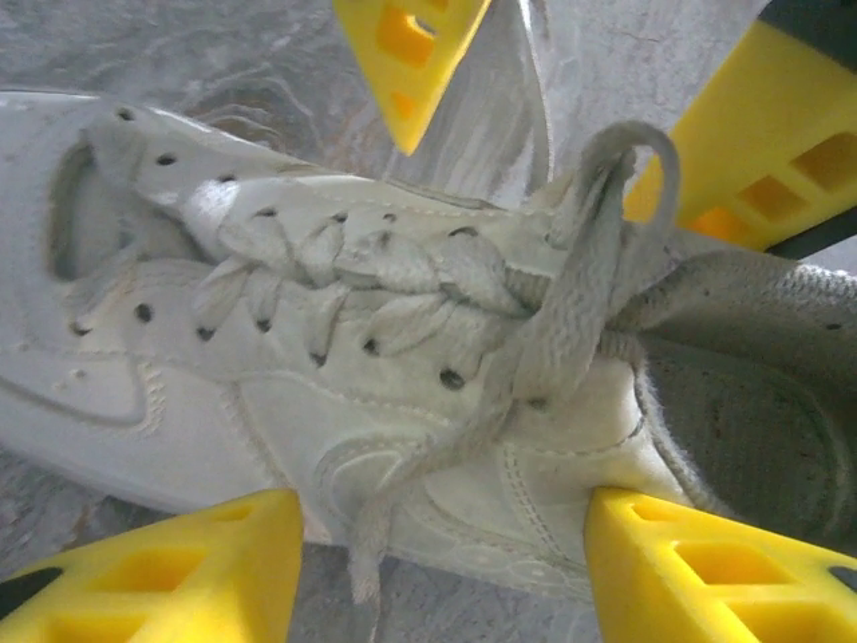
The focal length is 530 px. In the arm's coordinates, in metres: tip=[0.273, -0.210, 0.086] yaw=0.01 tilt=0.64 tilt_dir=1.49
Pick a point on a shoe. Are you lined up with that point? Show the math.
Shoe: pixel (236, 318)
Spot straight below the gripper: (442, 520)
Gap right in the picture ≈ -0.038 m
Gap up in the picture ≈ 0.035 m
Picture right, in the arm's axes = (cos(yaw), sin(yaw)) = (cos(0.01), sin(0.01)) = (1.000, 0.010)
Picture up, in the arm's axes = (-sin(yaw), cos(yaw)) = (-0.010, 1.000)
Move = gap right × picture right + gap up × picture up = -0.038 × (1.000, 0.010) + 0.035 × (-0.010, 1.000) = (-0.038, 0.035) m
Goal = tip + move = (0.273, -0.210) + (-0.038, 0.035) = (0.235, -0.175) m
Distance to move = √((-0.038)² + 0.035²) = 0.052 m
Lined up (within 0.02 m)? 0.052 ≥ 0.02, so no
